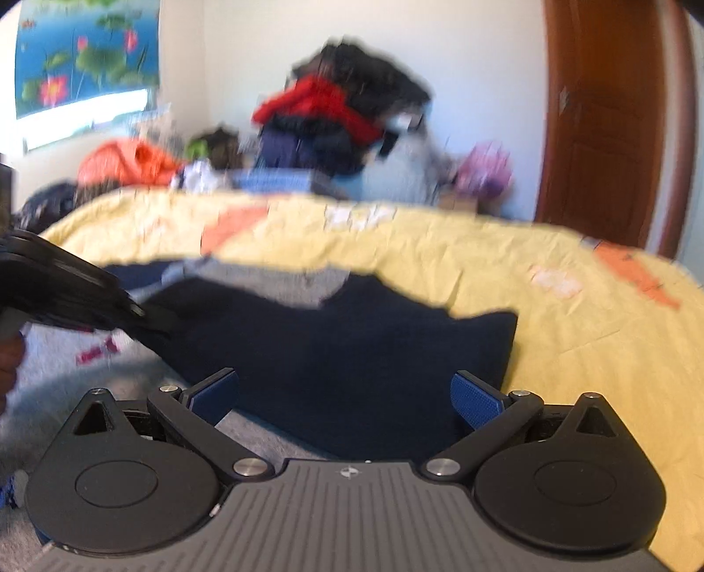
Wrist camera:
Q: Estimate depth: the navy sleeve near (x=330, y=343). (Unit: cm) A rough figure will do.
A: About 21 centimetres.
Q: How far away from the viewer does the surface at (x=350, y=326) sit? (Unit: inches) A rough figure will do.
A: About 9 inches.
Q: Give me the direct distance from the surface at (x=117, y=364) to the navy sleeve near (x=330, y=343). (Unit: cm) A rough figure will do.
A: About 18 centimetres.
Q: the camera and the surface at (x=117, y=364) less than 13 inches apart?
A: Yes.
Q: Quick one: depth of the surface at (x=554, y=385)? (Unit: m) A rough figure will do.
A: About 0.19 metres.
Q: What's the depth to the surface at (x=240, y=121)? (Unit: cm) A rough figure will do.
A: About 233 centimetres.
